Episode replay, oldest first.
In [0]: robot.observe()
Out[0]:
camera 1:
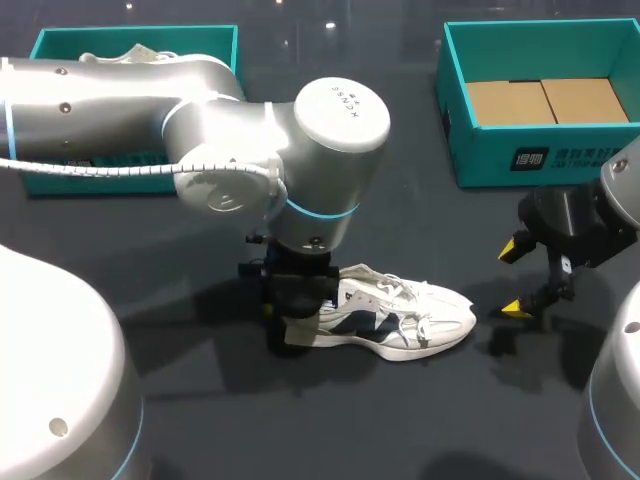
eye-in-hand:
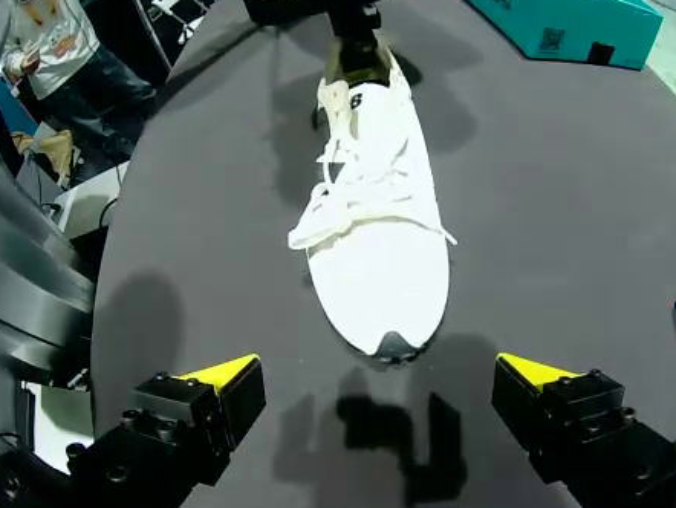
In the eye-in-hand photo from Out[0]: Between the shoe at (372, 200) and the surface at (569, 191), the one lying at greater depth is the surface at (569, 191).
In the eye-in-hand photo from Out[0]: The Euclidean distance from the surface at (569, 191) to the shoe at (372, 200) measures 21 cm.
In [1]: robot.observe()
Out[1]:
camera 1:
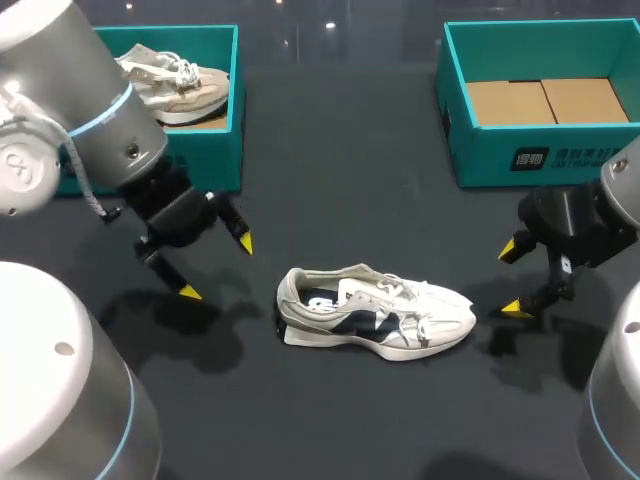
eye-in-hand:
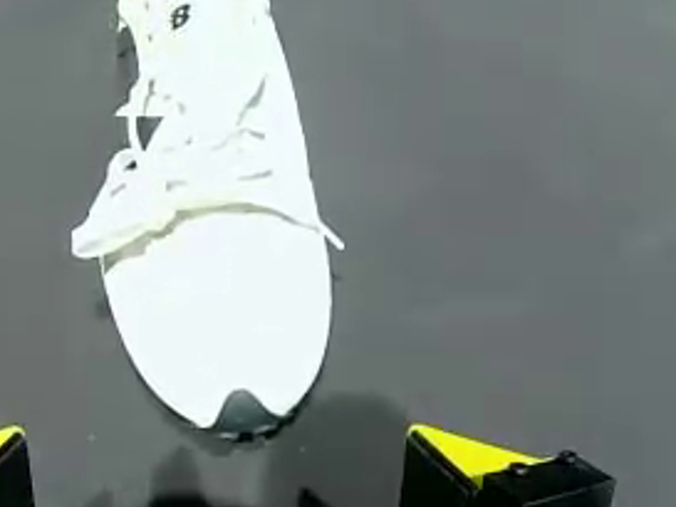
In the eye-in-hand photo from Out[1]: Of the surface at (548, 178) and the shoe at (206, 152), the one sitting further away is the surface at (548, 178).
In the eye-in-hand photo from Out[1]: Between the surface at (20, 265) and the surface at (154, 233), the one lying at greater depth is the surface at (20, 265).
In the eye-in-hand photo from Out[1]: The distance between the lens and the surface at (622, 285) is 30 cm.
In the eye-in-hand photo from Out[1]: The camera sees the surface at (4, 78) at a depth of 31 cm.
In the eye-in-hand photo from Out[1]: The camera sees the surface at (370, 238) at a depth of 28 cm.
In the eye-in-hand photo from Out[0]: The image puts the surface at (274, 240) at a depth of 29 cm.
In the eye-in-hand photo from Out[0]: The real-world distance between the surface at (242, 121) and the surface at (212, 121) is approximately 5 cm.
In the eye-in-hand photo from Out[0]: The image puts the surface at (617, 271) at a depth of 22 cm.
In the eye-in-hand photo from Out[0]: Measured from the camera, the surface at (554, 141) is 29 cm away.
